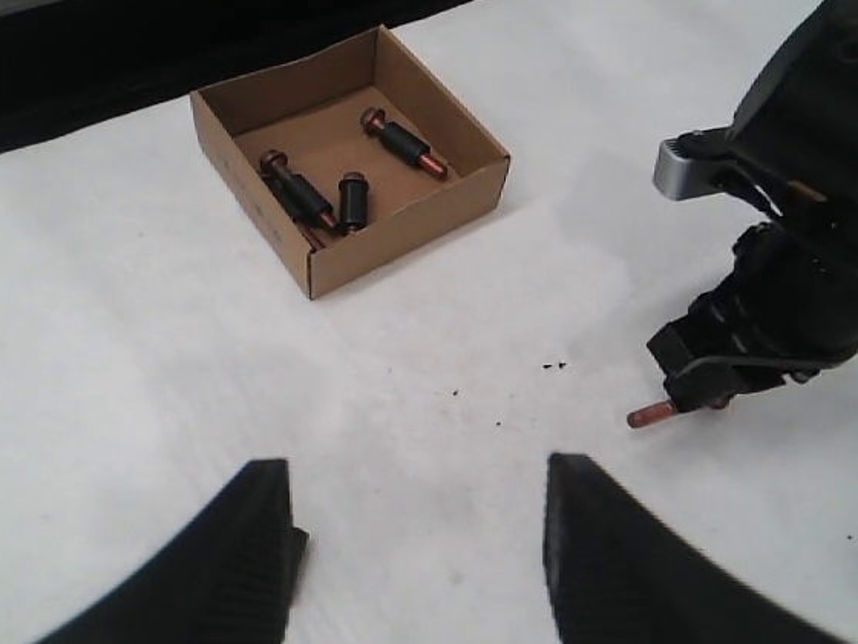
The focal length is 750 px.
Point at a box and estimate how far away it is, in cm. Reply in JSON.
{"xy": [406, 218], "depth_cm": 45.2}
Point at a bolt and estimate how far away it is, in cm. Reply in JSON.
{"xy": [651, 416], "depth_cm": 41.6}
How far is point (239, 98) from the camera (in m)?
0.50
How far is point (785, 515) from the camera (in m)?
0.41
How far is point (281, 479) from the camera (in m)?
0.11
